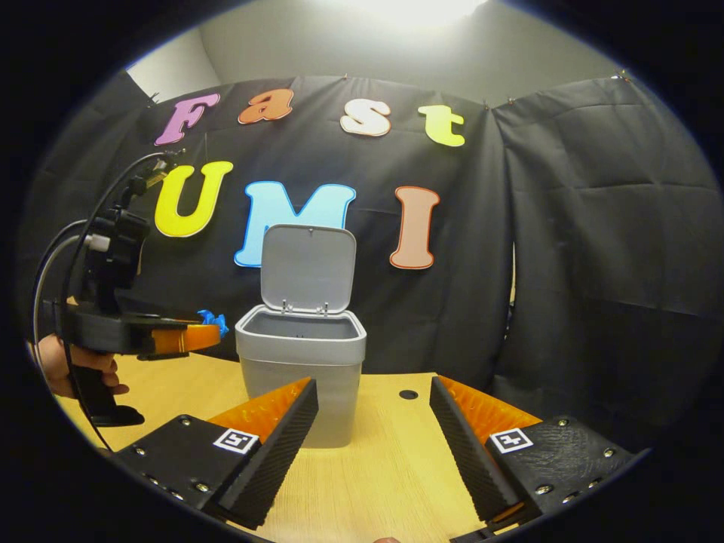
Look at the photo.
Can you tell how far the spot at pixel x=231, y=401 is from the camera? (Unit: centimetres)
It's 43.9 cm away.

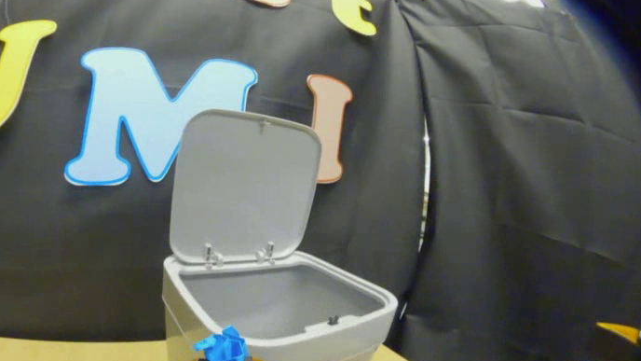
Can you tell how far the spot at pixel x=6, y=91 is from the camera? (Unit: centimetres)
It's 32.2 cm away.

